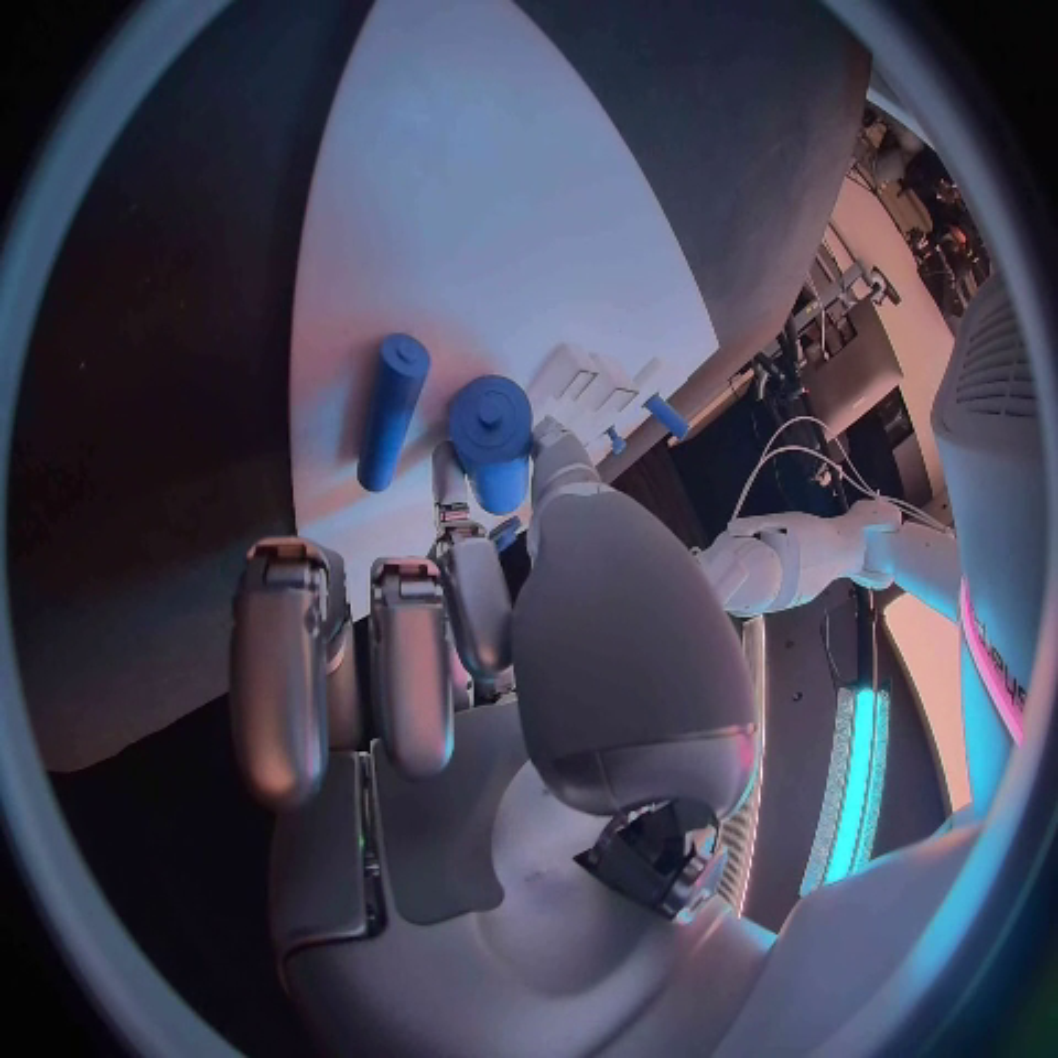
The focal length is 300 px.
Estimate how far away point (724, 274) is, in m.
0.145
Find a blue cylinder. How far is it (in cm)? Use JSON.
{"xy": [402, 373], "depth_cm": 6.8}
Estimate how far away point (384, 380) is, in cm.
7.0
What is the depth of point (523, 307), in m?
0.093
